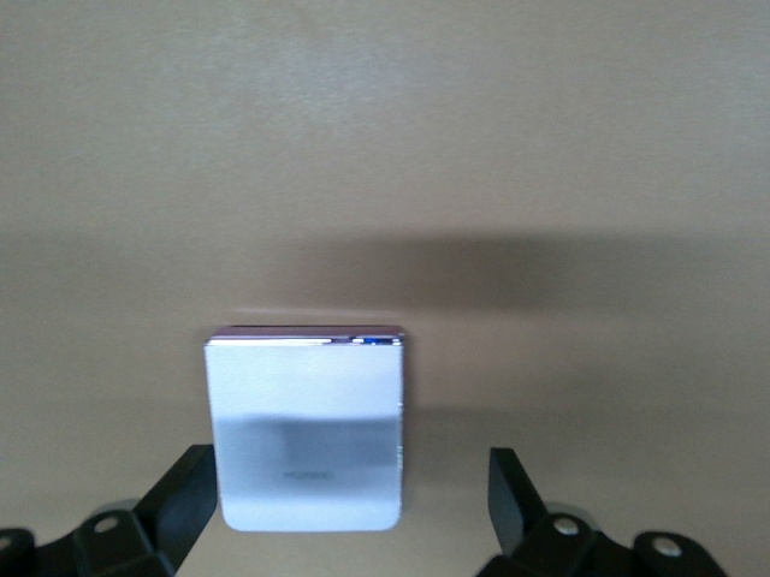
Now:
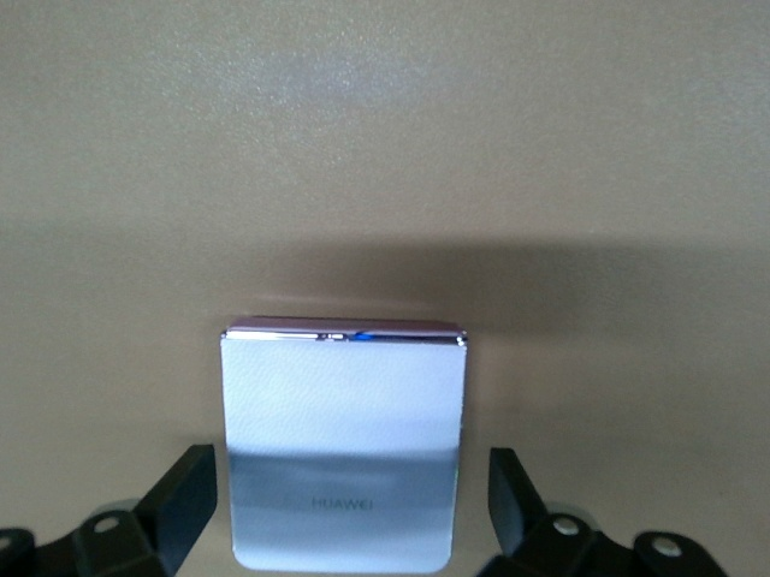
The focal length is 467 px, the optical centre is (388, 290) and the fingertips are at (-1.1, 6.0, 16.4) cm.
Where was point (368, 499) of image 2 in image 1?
[329, 471]
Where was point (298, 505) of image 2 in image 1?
[273, 477]
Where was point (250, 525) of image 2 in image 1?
[235, 495]
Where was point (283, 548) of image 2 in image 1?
[263, 513]
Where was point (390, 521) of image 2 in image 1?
[348, 489]
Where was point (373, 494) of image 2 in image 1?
[333, 467]
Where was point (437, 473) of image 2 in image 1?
[384, 448]
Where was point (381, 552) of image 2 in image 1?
[342, 514]
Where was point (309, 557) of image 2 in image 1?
[285, 520]
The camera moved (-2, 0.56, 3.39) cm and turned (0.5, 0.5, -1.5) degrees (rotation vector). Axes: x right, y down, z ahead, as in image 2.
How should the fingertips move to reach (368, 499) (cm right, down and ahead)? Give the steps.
Same point in image 1: (329, 471)
Lens distortion: small
With the camera's turn undone = (329, 471) rotated by (-0.5, -0.5, 1.5) degrees = (320, 474)
Disparity in x = 320 - 368 = -48 px
Pixels from centre = 320 - 388 = -68 px
Depth = (focal length * move right - pixels from centre * move ahead) / disparity = (467 * (-2) - (-68) * 3.39) / (-48) = (-934 - (-230.52)) / (-48) = -703.48 / (-48) = 14.7 cm
Right of the camera = (x - centre x) * depth / focal length = (368 - 388) * 14.7 / 467 = -0.6 cm
Down from the camera = (y - centre y) * depth / focal length = (499 - 290) * 14.7 / 467 = 6.6 cm
From the fingertips = (right, down, depth) - fingertips = (-0.6, 6.6, 14.7) - (-1.1, 6.0, 16.4) = (0.5, 0.6, -1.7) cm
Would closing now pinch that exact spot? yes
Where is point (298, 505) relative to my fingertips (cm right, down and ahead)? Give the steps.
Same point in image 1: (273, 477)
Lens distortion: small
With the camera's turn undone = (273, 477) rotated by (-0.5, -0.5, 1.5) degrees = (263, 479)
Disparity in x = 263 - 298 = -35 px
Pixels from centre = 263 - 388 = -125 px
Depth = (focal length * move right - pixels from centre * move ahead) / disparity = (467 * (-2) - (-125) * 3.39) / (-35) = (-934 - (-423.75)) / (-35) = -510.25 / (-35) = 14.6 cm
Right of the camera = (x - centre x) * depth / focal length = (298 - 388) * 14.6 / 467 = -2.8 cm
Down from the camera = (y - centre y) * depth / focal length = (505 - 290) * 14.6 / 467 = 6.7 cm
From the fingertips = (right, down, depth) - fingertips = (-2.8, 6.7, 14.6) - (-1.1, 6.0, 16.4) = (-1.7, 0.7, -1.8) cm
Would closing now pinch that exact spot? yes
